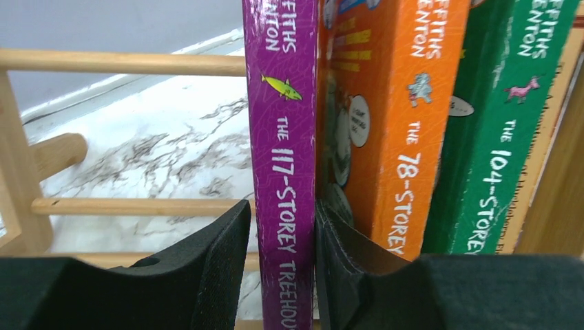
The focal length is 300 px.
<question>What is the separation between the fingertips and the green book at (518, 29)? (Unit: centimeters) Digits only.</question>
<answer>11.5</answer>
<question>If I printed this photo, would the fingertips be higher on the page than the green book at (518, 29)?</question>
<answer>no</answer>
